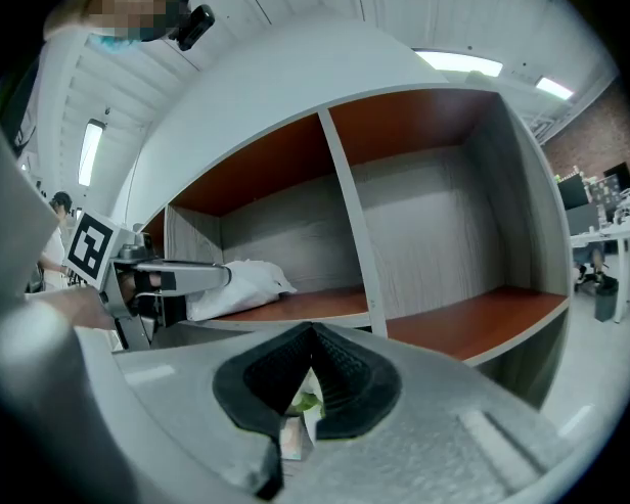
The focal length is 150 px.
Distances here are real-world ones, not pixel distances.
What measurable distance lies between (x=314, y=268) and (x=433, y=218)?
0.208 metres

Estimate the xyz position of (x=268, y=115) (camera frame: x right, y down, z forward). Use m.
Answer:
(-0.119, -0.344, 0.304)

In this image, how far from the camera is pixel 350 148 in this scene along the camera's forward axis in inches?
7.69

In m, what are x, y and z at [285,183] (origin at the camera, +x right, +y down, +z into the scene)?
(-0.053, -0.124, 0.263)

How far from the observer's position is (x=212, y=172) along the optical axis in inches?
7.21

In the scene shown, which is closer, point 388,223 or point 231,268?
point 231,268

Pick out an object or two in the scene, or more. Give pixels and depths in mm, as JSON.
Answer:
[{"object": "pack", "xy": [243, 279], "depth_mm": 182}]

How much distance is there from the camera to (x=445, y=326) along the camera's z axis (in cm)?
14.3

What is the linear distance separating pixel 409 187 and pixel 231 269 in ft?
0.936

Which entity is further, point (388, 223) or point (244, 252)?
point (244, 252)

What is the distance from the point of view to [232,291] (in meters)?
0.170

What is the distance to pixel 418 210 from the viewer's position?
0.684 feet

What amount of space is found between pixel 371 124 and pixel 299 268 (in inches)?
9.46

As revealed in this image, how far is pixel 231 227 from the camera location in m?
0.319

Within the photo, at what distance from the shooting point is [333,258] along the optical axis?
9.88 inches

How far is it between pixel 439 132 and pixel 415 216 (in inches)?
5.43

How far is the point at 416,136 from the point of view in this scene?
0.170 m

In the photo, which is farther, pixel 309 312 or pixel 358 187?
pixel 358 187
